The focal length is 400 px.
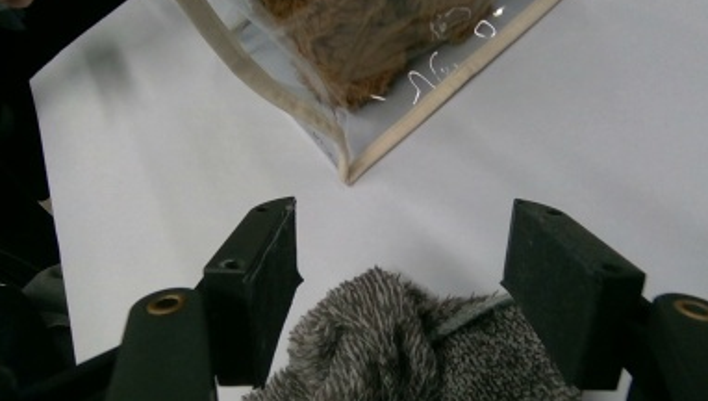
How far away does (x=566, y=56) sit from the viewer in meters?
0.217

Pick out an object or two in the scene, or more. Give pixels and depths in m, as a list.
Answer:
- grey cloth (406, 355): 0.163 m

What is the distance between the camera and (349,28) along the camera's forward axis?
0.221 m

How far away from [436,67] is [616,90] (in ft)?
0.332

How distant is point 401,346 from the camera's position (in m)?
0.166

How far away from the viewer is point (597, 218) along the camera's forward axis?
0.557 feet

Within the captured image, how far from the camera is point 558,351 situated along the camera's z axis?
0.258 ft

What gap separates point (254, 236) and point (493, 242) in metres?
0.131

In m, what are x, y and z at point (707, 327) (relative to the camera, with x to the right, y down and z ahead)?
(0.053, 0.019, 0.059)

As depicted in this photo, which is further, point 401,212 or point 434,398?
point 401,212

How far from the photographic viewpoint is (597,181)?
0.582 ft

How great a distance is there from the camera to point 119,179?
0.340m

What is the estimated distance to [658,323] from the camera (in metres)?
0.061

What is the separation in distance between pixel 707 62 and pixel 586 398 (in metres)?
0.164

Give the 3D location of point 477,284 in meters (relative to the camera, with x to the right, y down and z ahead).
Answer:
(0.055, 0.037, 0.177)

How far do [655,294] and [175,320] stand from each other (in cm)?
16.6

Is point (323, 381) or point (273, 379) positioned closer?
point (323, 381)
